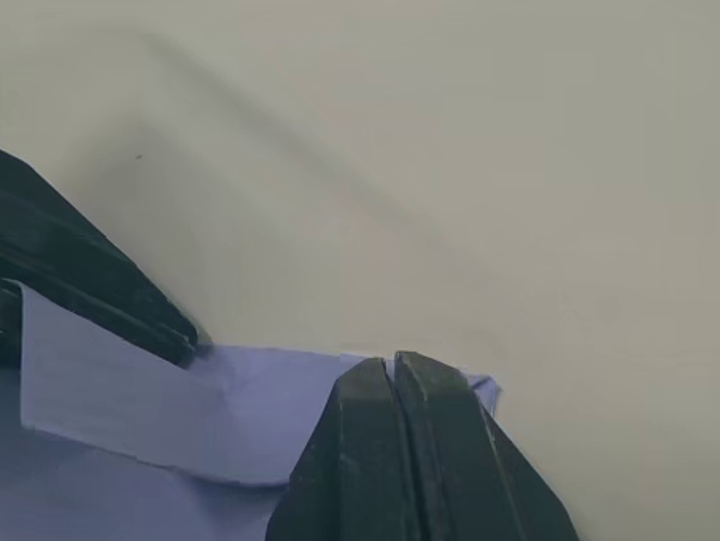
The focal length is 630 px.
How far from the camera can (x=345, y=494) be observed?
2.43 inches

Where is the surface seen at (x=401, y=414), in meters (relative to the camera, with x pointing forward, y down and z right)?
(0.073, 0.017, 0.005)

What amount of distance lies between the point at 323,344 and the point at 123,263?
0.127 ft

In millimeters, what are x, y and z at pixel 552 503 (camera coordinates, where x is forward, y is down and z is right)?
(67, 25, 21)

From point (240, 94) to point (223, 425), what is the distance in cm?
8.6

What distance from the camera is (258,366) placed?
0.373 ft

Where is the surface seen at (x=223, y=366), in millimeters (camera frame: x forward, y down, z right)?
(114, 18, -25)

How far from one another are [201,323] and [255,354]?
0.013m

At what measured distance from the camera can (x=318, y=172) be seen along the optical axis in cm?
13.5

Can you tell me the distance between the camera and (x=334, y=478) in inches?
2.54

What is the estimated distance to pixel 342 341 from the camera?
112 mm

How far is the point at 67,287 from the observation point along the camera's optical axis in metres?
0.106

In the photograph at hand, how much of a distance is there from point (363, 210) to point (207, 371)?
0.145 feet

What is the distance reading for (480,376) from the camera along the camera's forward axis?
0.103m

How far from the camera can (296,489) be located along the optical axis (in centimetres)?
6.7

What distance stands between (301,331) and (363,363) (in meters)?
0.028

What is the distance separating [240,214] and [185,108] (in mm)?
39

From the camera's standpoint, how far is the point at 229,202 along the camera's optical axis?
0.445 ft
